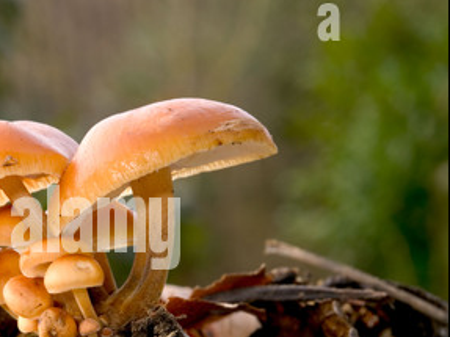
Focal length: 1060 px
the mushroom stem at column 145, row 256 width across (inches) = 0.3
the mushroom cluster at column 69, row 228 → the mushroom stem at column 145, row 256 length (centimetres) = 2.1
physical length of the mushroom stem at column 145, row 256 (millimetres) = 34
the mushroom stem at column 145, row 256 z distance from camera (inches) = 8.8
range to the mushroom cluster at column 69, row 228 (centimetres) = 21.0
